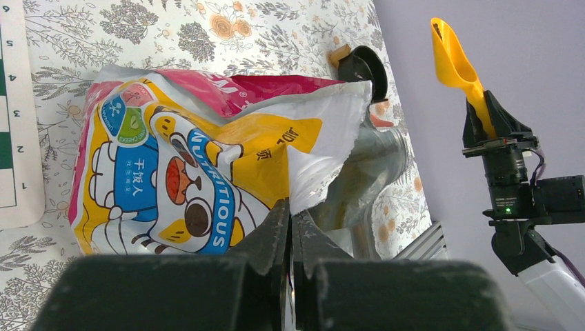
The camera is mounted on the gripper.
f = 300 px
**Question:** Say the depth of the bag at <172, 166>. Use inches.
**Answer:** 7.6

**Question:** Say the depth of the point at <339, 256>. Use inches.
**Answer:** 3.2

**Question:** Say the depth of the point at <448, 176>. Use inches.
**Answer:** 31.7

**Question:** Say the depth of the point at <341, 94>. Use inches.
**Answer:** 6.9

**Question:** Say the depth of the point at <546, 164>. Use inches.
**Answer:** 25.7

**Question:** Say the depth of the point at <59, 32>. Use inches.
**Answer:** 13.1

